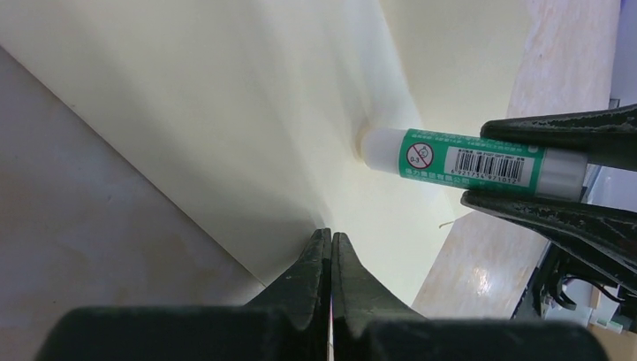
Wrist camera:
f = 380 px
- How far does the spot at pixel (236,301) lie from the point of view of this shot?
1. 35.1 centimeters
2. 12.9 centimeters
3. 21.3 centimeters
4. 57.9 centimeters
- 2.
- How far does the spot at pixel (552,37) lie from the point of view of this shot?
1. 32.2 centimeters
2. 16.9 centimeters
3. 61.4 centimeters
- 1.
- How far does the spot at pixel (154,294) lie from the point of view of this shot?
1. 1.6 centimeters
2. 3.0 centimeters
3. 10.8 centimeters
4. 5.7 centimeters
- 3.
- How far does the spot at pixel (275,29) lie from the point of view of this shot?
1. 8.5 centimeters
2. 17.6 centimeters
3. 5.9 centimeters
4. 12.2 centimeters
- 4.
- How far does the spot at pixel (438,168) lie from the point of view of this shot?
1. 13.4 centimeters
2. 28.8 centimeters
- 1.
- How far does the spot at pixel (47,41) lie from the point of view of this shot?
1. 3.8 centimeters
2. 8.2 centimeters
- 2.
